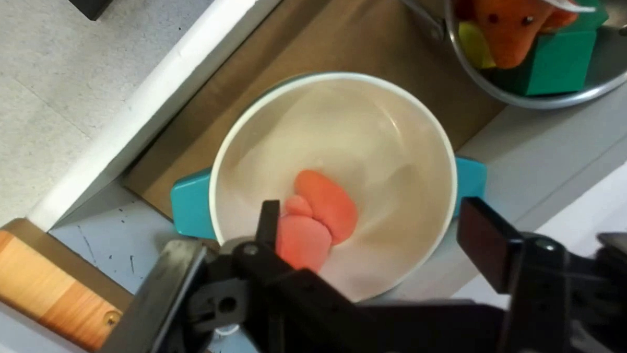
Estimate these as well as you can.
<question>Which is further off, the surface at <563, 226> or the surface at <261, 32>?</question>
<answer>Of the surface at <563, 226> and the surface at <261, 32>, the more remote from the camera is the surface at <261, 32>.</answer>
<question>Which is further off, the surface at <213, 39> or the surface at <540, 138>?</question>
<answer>Of the surface at <213, 39> and the surface at <540, 138>, the more remote from the camera is the surface at <540, 138>.</answer>
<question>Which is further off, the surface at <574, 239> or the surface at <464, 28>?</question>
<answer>Of the surface at <574, 239> and the surface at <464, 28>, the more remote from the camera is the surface at <464, 28>.</answer>
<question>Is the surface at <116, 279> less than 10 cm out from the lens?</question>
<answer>Nope.</answer>
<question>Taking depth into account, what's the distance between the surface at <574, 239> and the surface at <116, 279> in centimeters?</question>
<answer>The real-world distance between the surface at <574, 239> and the surface at <116, 279> is approximately 21.0 cm.</answer>
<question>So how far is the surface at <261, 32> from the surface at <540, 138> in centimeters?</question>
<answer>The segment joining the surface at <261, 32> and the surface at <540, 138> has a length of 16.5 cm.</answer>
